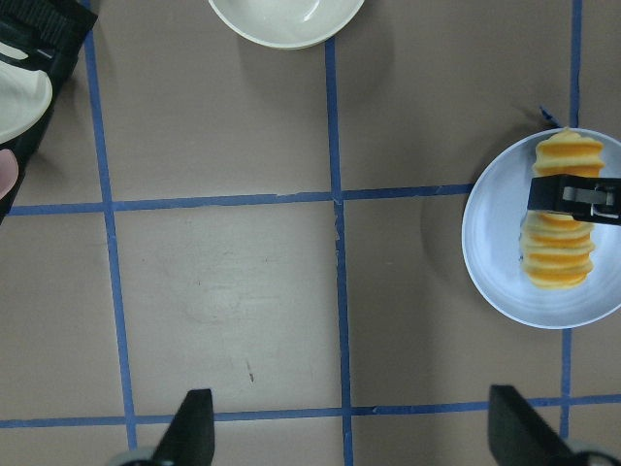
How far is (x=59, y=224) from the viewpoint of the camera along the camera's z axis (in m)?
0.47

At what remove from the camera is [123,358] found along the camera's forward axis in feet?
1.62

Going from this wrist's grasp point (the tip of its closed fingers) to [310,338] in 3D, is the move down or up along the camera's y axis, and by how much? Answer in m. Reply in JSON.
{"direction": "down", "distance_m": 0.055}

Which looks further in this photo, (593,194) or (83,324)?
(83,324)

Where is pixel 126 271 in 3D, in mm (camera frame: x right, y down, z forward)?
(-199, 39, 480)

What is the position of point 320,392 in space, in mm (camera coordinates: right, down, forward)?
(8, 174, 498)

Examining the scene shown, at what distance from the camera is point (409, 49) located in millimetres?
447

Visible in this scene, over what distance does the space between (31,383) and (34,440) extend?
0.224 feet

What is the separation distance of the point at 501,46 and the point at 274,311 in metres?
0.36

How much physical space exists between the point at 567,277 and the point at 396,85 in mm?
252

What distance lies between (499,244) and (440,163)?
0.10m

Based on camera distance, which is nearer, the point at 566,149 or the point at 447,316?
the point at 566,149

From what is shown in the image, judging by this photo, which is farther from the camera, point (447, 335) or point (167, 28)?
point (447, 335)

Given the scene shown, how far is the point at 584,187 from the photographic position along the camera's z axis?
358 mm

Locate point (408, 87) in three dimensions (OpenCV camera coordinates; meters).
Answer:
(0.095, -0.148, 0.452)

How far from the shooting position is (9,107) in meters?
0.42

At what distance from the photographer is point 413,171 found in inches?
18.26

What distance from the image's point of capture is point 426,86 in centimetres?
45.2

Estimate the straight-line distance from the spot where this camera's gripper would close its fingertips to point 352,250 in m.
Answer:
0.32

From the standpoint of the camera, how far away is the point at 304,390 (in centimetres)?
49.8

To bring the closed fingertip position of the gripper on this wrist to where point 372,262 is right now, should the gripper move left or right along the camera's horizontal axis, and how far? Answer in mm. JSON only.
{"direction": "right", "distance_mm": 50}

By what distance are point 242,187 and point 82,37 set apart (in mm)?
214

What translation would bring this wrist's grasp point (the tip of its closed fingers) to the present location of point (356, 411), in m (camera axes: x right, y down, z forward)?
(0.036, 0.138, 0.340)

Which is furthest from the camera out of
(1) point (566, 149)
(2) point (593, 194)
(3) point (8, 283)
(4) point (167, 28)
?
(3) point (8, 283)

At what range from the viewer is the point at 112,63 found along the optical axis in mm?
451

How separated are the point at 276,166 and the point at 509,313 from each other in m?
0.28

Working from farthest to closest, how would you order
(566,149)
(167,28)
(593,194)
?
(167,28), (566,149), (593,194)
